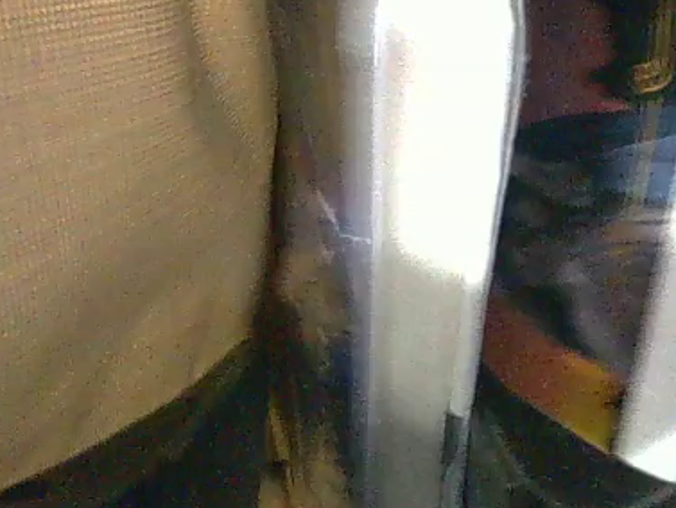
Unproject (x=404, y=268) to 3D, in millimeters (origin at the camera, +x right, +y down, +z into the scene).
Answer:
(9, 2, 95)

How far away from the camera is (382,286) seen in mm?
97

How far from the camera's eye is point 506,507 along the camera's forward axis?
0.07 m

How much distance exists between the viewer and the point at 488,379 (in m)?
0.11

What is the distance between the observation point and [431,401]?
10.6 cm

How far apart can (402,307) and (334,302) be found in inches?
0.63

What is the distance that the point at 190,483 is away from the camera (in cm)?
8.8

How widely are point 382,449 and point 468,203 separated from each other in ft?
0.14

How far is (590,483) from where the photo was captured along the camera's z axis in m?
0.07

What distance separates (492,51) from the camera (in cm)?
8.0

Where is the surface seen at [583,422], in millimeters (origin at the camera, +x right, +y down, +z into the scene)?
(50, 34, 140)

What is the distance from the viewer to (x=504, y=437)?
89 mm

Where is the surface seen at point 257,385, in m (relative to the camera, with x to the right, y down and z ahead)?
(-0.015, 0.024, 0.131)

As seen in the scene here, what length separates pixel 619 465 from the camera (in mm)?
77
